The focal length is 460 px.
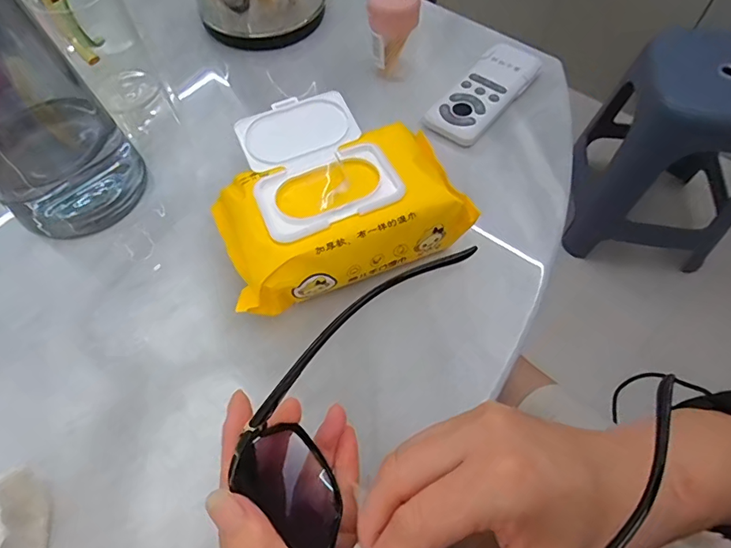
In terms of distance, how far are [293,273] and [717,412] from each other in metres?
0.259

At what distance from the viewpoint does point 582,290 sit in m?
1.419

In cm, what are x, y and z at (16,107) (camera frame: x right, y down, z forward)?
(-22.9, -11.0, 31.0)

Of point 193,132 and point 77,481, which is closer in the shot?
point 77,481

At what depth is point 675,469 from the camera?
0.674 ft

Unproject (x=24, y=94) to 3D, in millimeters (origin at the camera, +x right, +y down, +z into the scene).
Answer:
(-224, -119, 311)

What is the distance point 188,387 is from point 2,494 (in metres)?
0.111

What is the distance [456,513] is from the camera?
0.575 ft

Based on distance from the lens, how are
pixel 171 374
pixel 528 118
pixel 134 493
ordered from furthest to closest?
pixel 528 118
pixel 171 374
pixel 134 493

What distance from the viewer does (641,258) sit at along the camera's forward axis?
1.315m

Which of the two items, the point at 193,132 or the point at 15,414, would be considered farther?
the point at 193,132

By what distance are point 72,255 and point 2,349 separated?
8.2 cm

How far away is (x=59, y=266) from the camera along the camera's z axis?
1.206 ft

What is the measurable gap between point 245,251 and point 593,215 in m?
1.177

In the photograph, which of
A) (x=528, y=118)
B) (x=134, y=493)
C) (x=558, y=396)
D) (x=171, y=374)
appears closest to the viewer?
(x=134, y=493)

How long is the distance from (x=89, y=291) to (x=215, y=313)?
0.102 m

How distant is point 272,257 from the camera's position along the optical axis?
0.992 ft

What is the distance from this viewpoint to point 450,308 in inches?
13.44

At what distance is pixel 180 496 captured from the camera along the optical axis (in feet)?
0.943

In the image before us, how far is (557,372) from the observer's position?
1566 millimetres

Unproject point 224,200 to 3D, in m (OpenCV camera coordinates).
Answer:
(-0.103, -0.054, 0.341)

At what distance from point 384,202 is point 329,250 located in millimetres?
50

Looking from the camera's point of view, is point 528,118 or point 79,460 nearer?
point 79,460
